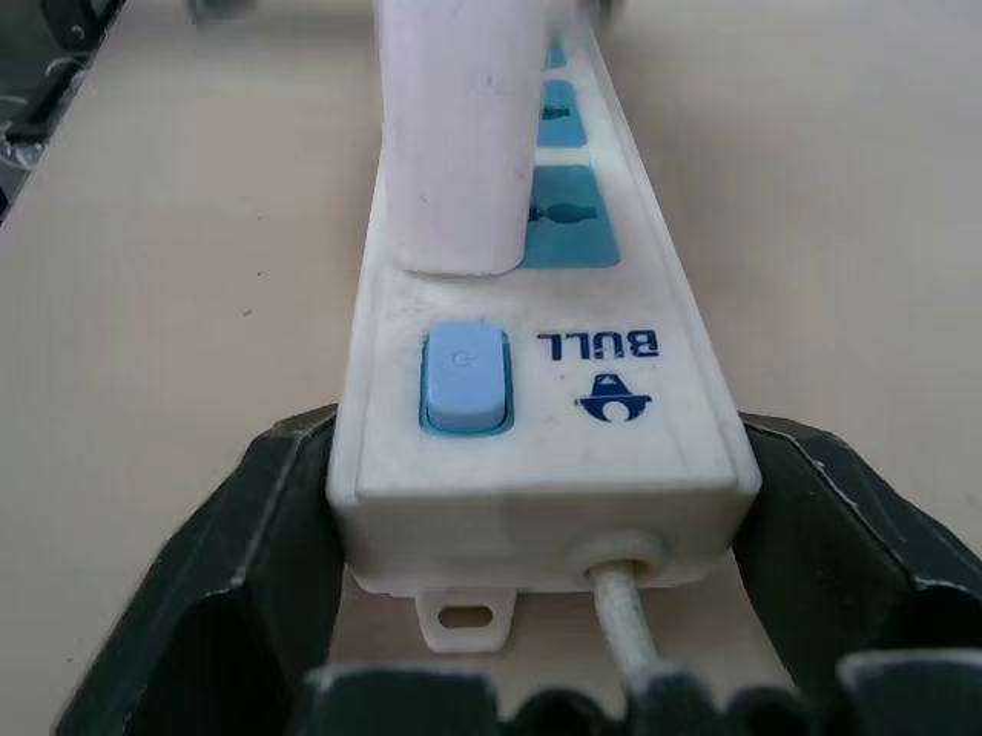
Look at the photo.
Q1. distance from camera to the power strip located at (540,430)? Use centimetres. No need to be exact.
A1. 8cm

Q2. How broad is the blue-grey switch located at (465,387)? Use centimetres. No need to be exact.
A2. 1cm

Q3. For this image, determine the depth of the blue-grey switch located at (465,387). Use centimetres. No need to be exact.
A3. 8cm

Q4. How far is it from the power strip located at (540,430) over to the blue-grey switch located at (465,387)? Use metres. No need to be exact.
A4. 0.01m

